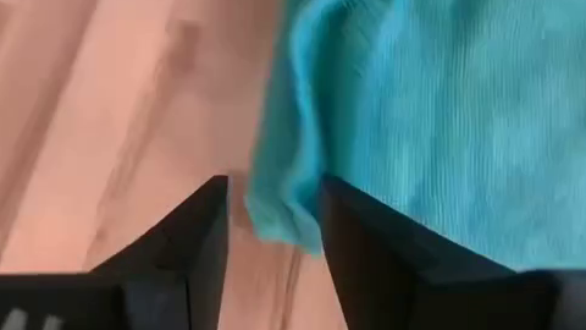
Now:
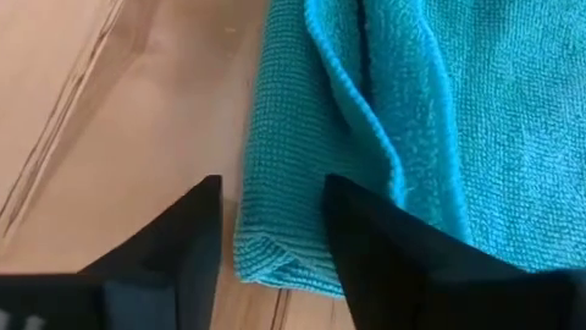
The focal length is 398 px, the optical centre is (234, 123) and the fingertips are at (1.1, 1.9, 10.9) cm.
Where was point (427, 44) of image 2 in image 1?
[401, 51]
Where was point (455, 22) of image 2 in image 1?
[435, 28]
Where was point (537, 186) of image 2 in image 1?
[504, 161]
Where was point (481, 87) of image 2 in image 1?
[457, 81]
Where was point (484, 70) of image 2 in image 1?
[460, 67]
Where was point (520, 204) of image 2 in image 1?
[488, 177]
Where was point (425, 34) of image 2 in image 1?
[402, 45]
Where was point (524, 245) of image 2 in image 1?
[488, 210]
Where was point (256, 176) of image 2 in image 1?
[267, 159]
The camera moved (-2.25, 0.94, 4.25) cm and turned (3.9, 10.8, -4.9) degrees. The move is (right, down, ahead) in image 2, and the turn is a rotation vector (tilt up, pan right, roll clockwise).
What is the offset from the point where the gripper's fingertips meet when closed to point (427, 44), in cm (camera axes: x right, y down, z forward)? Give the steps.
In image 1: (401, 51)
Lens distortion: small
With the camera's turn undone = (401, 51) rotated by (-3.9, -10.8, 4.9) degrees = (321, 93)
Disparity in x = 321 - 427 = -106 px
Pixels from centre = 321 - 234 = 87 px
Depth = (focal length × move right - pixels from centre × move ahead) / disparity = (398 × (-2.25) - 87 × 4.25) / (-106) = (-895.5 - 369.75) / (-106) = -1265.25 / (-106) = 11.9 cm
Right of the camera = (x - centre x) × depth / focal length = (427 - 234) × 11.9 / 398 = 5.8 cm
Down from the camera = (y - centre y) × depth / focal length = (44 - 123) × 11.9 / 398 = -2.4 cm
From the fingertips = (right, down, depth) - fingertips = (5.8, -2.4, 11.9) - (1.1, 1.9, 10.9) = (4.7, -4.3, 1.0) cm
If I closed now, would that point be between the fingertips? no
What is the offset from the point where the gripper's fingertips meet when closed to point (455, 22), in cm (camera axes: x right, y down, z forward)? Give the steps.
In image 1: (435, 28)
Lens distortion: small
With the camera's turn undone = (435, 28) rotated by (-3.9, -10.8, 4.9) degrees = (352, 75)
Disparity in x = 352 - 455 = -103 px
Pixels from centre = 352 - 234 = 118 px
Depth = (focal length × move right - pixels from centre × move ahead) / disparity = (398 × (-2.25) - 118 × 4.25) / (-103) = (-895.5 - 501.5) / (-103) = -1397 / (-103) = 13.6 cm
Right of the camera ≈ 7.7 cm
Down from the camera ≈ -3.5 cm
From the fingertips = (right, down, depth) - fingertips = (7.7, -3.5, 13.6) - (1.1, 1.9, 10.9) = (6.6, -5.4, 2.7) cm
If I closed now, would that point be between the fingertips? no
